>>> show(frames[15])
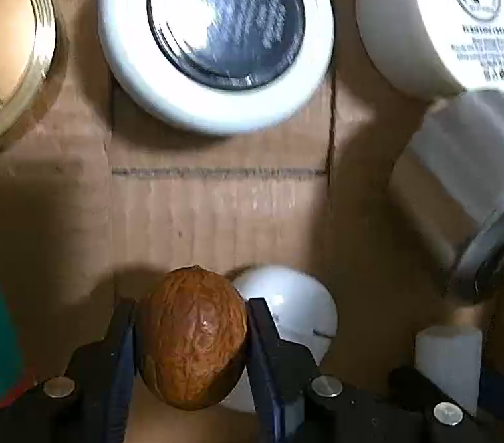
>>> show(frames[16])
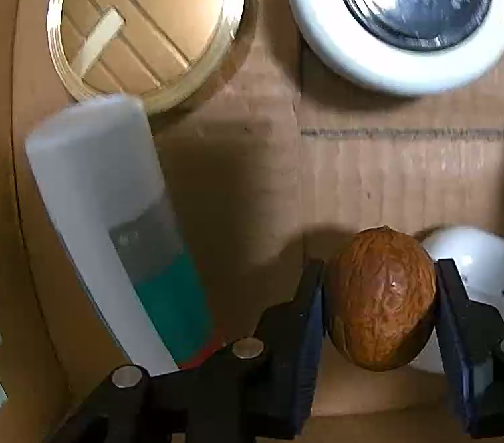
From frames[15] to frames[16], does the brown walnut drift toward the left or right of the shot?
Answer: Right
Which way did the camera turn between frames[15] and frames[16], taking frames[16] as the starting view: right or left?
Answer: Right
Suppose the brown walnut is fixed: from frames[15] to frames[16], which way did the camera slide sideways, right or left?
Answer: Left
